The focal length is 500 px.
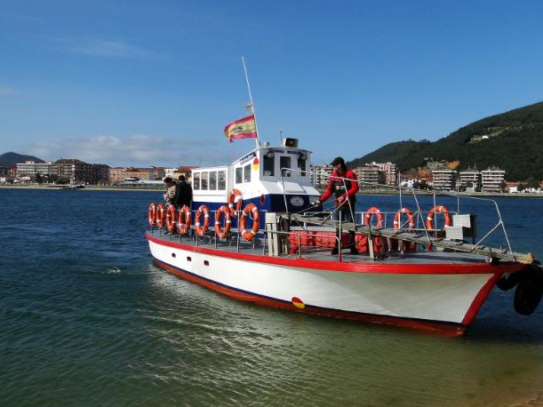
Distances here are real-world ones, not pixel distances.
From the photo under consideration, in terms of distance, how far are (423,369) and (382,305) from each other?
2163 mm

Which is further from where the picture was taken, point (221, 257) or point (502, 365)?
point (221, 257)

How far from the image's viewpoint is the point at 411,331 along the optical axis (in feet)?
38.9

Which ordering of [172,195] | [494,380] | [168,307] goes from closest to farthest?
[494,380], [168,307], [172,195]

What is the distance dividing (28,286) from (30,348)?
7009 mm

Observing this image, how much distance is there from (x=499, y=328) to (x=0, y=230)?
117 ft

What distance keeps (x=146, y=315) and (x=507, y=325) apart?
9820mm

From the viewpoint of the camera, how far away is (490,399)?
849 centimetres

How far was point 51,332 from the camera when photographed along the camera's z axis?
12559 millimetres

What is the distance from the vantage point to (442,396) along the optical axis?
866 cm

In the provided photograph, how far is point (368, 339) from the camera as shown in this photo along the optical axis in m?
11.6

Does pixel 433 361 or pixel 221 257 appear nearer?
pixel 433 361

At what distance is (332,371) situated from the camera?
996 cm

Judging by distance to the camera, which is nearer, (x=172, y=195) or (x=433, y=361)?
(x=433, y=361)

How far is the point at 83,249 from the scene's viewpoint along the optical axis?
2823cm

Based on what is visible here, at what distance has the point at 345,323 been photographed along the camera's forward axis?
12541 mm

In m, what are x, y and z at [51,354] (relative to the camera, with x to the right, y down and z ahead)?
(-4.71, 3.24, 11.03)

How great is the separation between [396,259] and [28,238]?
27.9 m

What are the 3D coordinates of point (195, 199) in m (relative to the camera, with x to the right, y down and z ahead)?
(-3.08, -0.15, 20.71)

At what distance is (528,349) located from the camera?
36.2 ft

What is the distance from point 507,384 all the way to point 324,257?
5.32m

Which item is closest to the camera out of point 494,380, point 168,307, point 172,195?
point 494,380

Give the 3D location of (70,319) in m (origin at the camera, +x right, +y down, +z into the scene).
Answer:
(-5.35, 3.11, 13.74)
